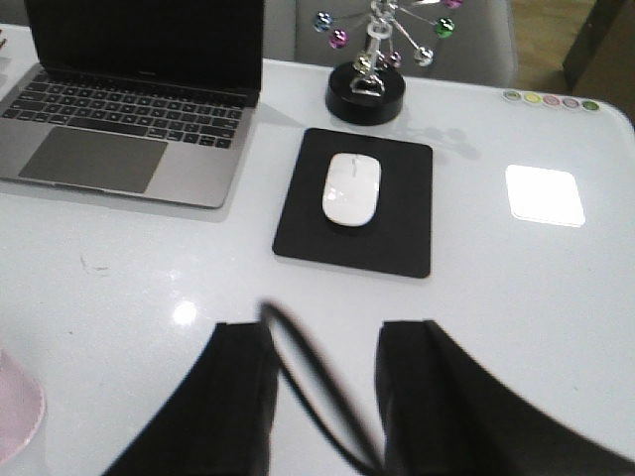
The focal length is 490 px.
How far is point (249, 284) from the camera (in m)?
0.47
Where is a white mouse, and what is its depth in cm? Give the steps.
Pixel: (351, 187)
Endpoints: (325, 184), (378, 195)
Size in the image = √((378 - 325)² + (195 - 184)²) = 54 px
Actual size ≈ 5.9 cm
Depth = focal length · actual size / size in the image = 490 · 5.9 / 54 = 53.5 cm
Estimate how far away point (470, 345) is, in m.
0.45
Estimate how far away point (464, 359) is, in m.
0.09
